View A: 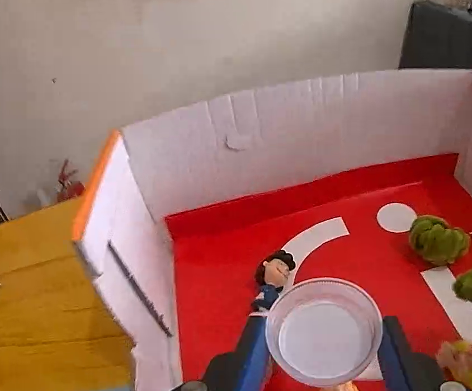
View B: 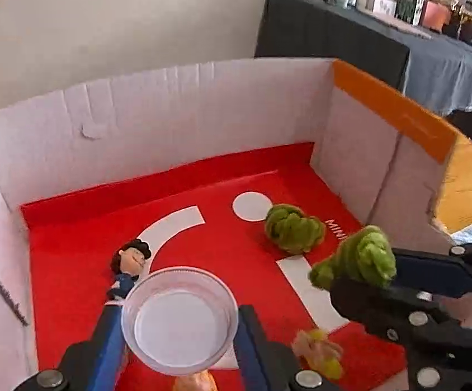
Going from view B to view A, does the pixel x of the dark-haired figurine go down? No.
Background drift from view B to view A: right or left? Right.
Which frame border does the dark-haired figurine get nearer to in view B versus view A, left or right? Left.
